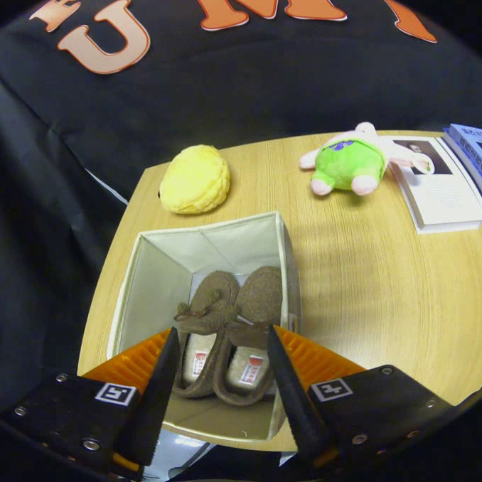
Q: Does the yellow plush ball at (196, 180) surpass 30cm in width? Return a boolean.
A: false
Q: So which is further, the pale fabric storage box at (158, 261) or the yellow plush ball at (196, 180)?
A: the yellow plush ball
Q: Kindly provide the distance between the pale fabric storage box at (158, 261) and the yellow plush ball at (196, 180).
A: about 20.3cm
